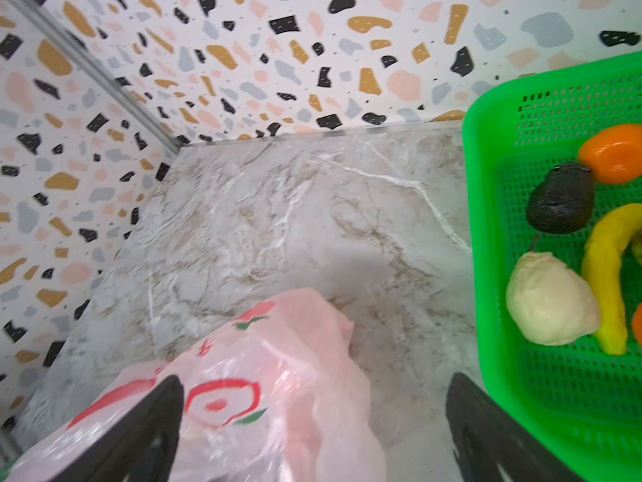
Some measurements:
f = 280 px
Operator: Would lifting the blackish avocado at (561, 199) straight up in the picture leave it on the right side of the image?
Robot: yes
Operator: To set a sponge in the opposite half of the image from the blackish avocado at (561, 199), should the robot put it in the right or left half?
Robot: left
